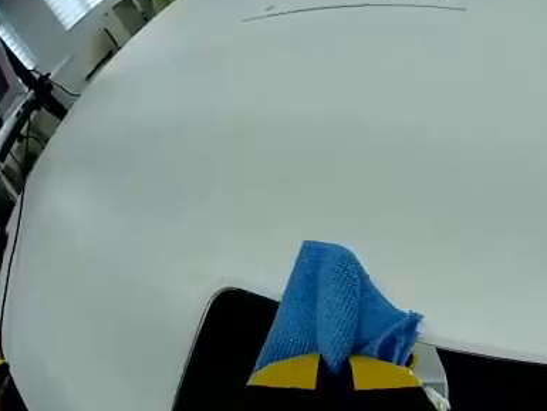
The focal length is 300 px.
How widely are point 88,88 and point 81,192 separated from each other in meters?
0.412

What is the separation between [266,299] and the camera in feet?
0.504

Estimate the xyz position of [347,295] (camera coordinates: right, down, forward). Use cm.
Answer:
(2.8, 3.4, 10.9)

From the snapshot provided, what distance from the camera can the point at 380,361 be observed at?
9.0cm

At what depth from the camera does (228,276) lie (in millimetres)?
176

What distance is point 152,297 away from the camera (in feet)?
0.628

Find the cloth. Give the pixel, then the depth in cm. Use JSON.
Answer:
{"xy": [337, 303], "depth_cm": 10.7}

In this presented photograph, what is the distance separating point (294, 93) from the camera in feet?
0.800

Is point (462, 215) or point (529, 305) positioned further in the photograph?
point (462, 215)

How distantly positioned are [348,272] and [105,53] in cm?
444.2

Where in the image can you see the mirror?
[529, 410]

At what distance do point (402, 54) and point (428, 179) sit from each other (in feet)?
0.464

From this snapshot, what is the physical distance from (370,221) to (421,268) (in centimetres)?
3.9

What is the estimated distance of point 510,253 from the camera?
0.118 m

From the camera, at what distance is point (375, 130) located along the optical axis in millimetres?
192

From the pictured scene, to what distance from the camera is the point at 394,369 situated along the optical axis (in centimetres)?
8.4

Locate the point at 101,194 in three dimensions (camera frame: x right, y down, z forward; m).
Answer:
(-0.187, -0.015, 0.286)

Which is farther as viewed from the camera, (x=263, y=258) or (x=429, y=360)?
(x=263, y=258)

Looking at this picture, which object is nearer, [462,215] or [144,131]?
[462,215]
